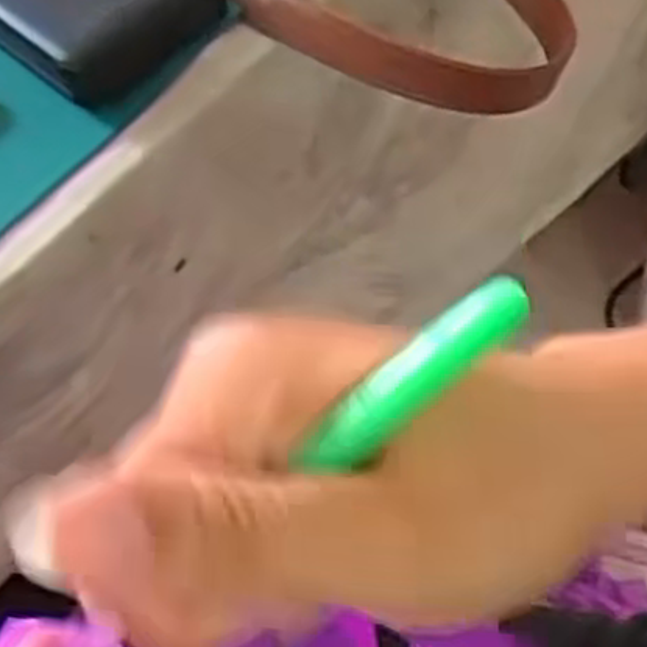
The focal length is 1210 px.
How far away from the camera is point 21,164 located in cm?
43.2

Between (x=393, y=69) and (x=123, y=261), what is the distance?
0.390ft

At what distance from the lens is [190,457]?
0.206 metres

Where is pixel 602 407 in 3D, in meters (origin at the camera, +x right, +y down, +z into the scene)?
(0.055, 0.017, 0.237)

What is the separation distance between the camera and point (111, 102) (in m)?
0.437

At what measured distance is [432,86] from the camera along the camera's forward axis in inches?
17.16

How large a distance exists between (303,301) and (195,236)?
0.213 meters

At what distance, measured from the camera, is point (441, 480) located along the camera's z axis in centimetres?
21.2

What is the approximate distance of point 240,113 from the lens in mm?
464

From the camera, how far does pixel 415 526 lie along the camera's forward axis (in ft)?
0.688

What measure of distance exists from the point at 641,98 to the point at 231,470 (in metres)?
0.867

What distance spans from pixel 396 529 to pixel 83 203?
243 mm

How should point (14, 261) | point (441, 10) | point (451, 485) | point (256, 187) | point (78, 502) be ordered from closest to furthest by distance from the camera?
point (78, 502) → point (451, 485) → point (14, 261) → point (256, 187) → point (441, 10)

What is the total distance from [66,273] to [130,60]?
0.265 ft

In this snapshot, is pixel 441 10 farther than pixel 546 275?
No

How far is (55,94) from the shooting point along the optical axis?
443 millimetres

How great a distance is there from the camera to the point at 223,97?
45.6cm

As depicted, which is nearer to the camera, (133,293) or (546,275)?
(133,293)

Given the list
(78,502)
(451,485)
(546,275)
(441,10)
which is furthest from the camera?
(546,275)

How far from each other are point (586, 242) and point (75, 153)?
89.0cm

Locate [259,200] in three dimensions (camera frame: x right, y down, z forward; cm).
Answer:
(-2.6, -5.1, 50.0)

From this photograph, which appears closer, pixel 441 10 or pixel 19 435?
pixel 19 435

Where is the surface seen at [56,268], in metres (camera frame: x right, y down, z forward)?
(-0.090, -0.019, 0.416)
